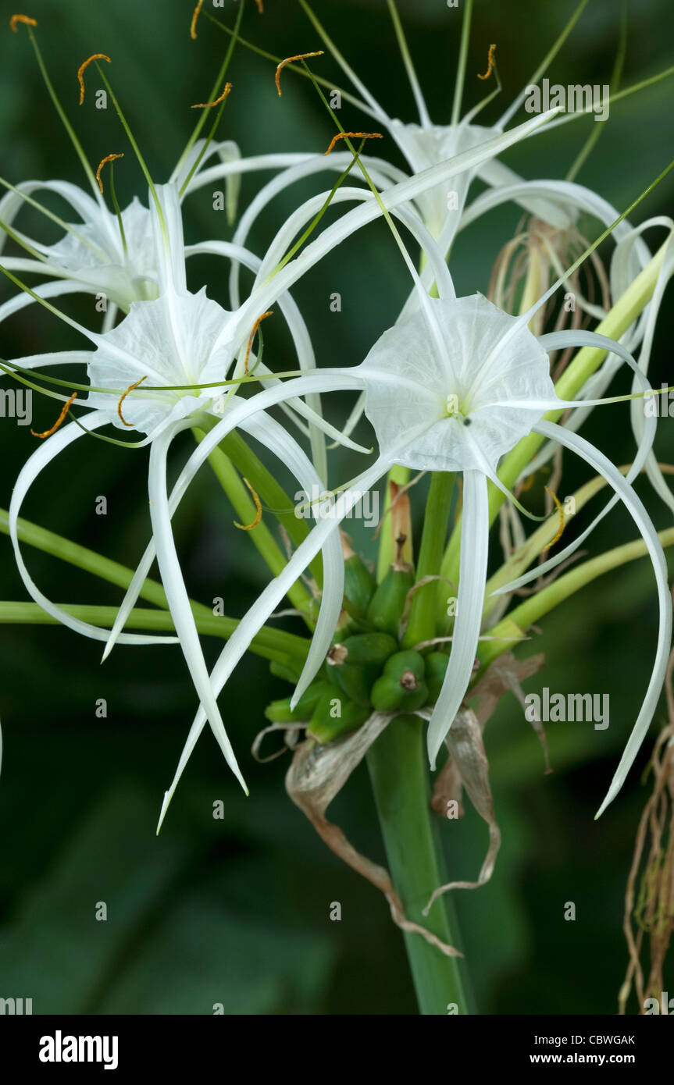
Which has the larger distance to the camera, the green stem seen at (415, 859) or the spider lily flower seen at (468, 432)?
The farther one is the green stem.
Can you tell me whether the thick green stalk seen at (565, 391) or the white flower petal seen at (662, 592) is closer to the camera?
The white flower petal is closer to the camera.
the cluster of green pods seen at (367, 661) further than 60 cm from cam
No.
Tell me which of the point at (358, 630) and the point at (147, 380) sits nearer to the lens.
That's the point at (147, 380).
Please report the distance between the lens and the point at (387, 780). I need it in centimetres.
Estimated at 42.0 cm.
